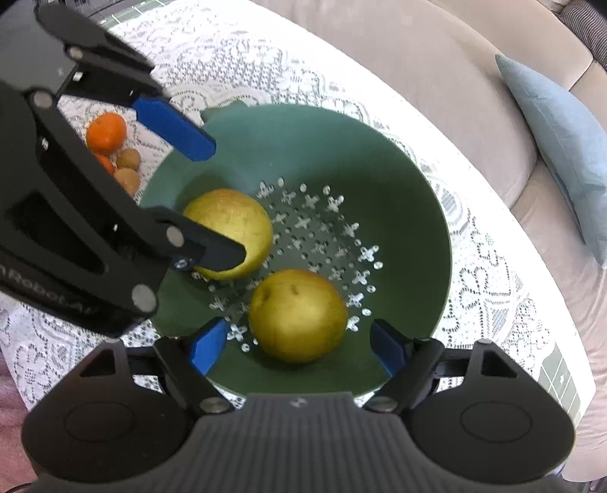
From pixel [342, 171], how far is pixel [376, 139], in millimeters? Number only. 43
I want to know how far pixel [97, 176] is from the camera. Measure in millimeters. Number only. 63
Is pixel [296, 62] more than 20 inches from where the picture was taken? No.
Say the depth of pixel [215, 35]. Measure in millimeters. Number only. 328
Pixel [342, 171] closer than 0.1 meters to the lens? No.
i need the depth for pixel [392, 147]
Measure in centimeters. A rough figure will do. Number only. 19
